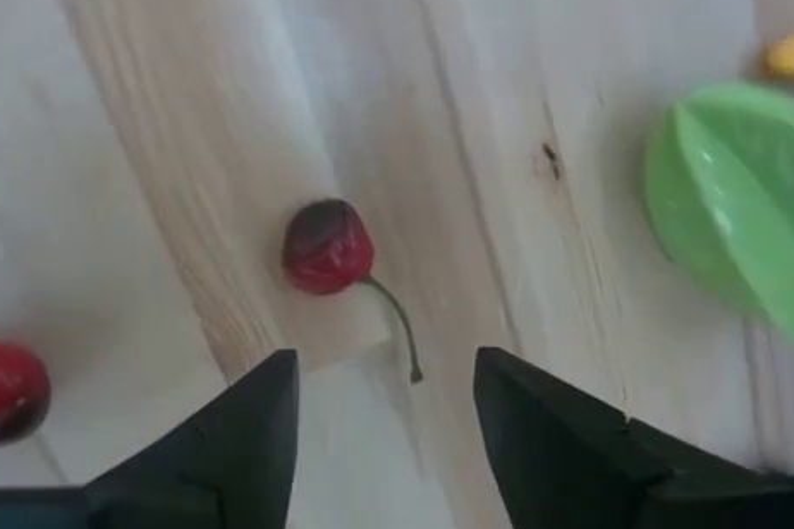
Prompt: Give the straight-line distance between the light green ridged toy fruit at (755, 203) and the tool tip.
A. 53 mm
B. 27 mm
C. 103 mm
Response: C

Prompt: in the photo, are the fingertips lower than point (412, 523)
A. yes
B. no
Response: B

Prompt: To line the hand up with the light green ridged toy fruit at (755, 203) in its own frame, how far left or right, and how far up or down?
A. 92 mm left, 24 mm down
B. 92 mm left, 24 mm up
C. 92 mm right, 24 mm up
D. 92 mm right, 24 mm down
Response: C

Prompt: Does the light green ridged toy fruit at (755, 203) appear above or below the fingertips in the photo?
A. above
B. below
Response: A

